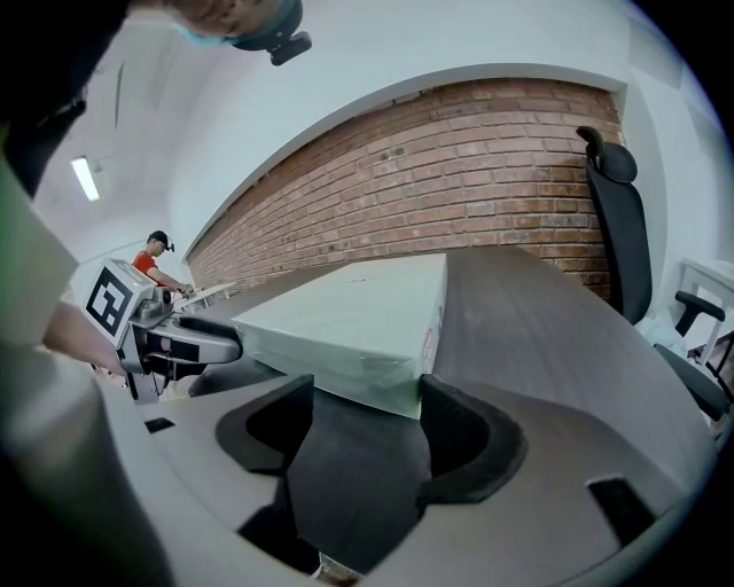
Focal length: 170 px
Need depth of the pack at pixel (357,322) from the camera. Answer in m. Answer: 0.120
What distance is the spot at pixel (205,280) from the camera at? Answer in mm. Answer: 2294
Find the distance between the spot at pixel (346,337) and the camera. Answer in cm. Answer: 10.7
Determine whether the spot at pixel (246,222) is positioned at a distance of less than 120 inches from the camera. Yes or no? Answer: yes
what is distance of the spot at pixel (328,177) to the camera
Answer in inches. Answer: 31.2
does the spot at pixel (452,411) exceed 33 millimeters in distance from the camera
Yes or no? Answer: yes
